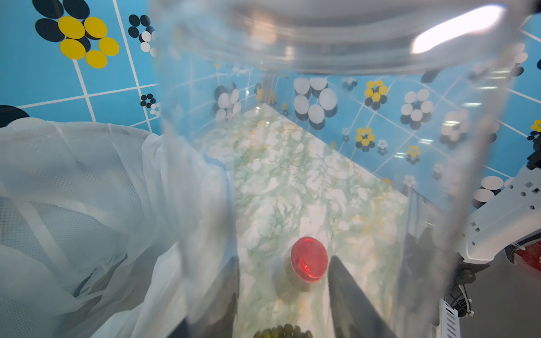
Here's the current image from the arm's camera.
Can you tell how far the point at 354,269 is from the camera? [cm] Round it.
About 44 centimeters.

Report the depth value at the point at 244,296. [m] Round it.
Approximately 0.07 meters.

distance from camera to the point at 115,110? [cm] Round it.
Estimated at 46 centimeters.

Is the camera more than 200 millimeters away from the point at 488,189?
yep

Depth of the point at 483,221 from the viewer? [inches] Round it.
Approximately 14 inches.

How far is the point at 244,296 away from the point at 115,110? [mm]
It comes to 568 millimeters.

